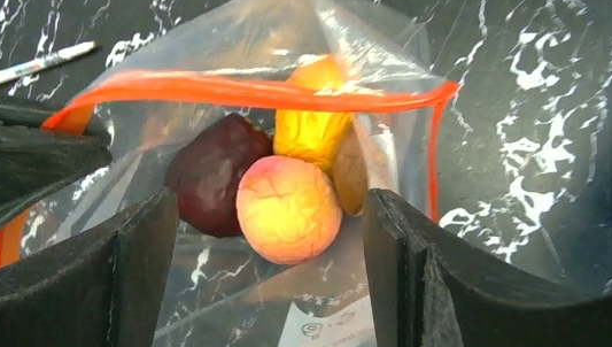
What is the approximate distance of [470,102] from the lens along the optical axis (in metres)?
0.344

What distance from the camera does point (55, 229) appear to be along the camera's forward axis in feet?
1.455

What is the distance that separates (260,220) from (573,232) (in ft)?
0.652

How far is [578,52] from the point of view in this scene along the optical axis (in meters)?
0.326

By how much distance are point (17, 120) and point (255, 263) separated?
0.852ft

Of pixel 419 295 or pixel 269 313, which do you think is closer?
pixel 419 295

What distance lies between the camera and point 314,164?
0.317 m

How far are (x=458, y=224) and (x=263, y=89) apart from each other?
9.28 inches

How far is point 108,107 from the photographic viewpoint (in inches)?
6.10

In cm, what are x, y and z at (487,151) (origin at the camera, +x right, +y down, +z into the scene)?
(12.3, -1.6, 33.9)

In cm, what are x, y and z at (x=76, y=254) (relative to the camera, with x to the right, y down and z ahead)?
(-4.2, 1.5, 9.0)

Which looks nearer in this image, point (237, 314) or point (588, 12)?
point (588, 12)

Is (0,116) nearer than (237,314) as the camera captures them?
Yes

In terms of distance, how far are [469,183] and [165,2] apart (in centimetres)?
29.3

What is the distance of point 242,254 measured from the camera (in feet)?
1.272

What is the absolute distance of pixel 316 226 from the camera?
0.973 ft

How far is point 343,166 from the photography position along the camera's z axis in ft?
1.039
